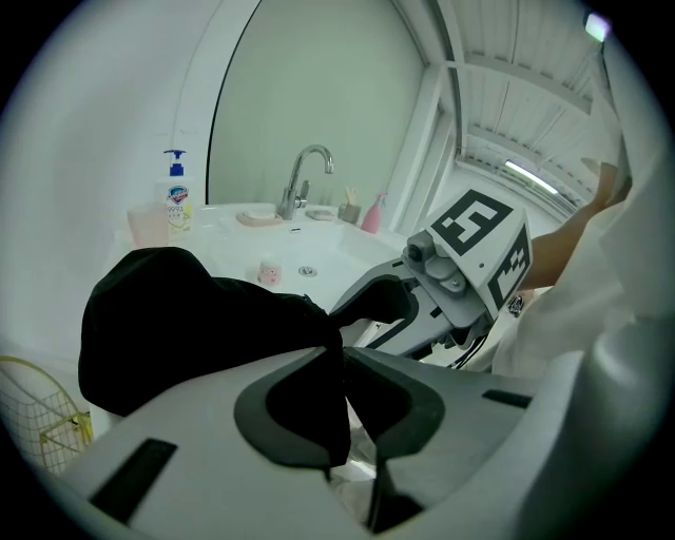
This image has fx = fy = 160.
Prompt: The spot at x=213, y=262: more than 5.2 inches from the lens or not?
(a) No
(b) Yes
Response: (b) Yes

Prompt: From the camera's point of view, is the spot at x=444, y=161 more than 200 inches away?
(a) No
(b) Yes
Response: (a) No

Prompt: Check whether the distance from the camera to the spot at x=419, y=135 is below 30 inches.
(a) No
(b) Yes
Response: (a) No

Prompt: How much distance separates the camera from the spot at x=285, y=132?
(a) 49.2 inches
(b) 21.1 inches
(c) 75.1 inches
(d) 32.2 inches
Response: (b) 21.1 inches

